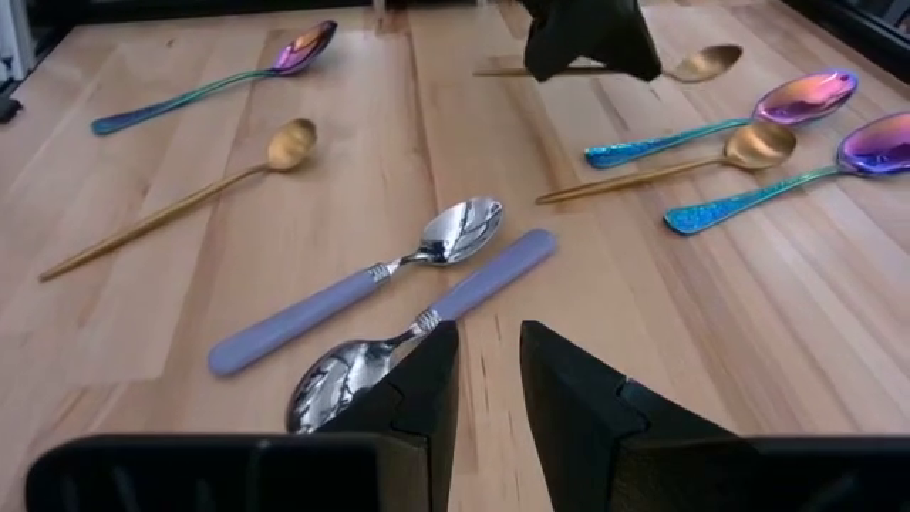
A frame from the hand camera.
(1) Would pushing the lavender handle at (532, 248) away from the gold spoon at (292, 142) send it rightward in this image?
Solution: yes
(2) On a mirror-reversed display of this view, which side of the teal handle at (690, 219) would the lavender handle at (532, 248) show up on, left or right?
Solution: right
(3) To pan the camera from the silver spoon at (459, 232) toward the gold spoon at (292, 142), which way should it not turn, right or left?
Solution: right
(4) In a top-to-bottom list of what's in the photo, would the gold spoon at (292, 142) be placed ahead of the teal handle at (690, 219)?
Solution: yes
